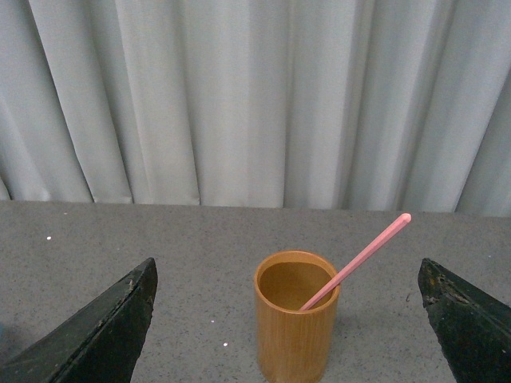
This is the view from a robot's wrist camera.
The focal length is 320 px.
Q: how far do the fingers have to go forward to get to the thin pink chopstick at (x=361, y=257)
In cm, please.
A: 12.8 cm
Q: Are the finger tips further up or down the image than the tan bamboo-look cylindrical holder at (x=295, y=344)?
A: up
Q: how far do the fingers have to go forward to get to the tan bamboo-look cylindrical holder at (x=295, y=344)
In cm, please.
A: 11.0 cm
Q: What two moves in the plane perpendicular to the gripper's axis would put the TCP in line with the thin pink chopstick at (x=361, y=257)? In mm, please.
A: 80 mm right / 108 mm down
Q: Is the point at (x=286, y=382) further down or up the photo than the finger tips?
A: down
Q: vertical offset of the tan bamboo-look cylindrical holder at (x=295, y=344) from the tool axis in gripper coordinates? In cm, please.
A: 19.8 cm down
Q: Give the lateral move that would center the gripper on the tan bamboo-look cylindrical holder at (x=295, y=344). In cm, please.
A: 2.8 cm right
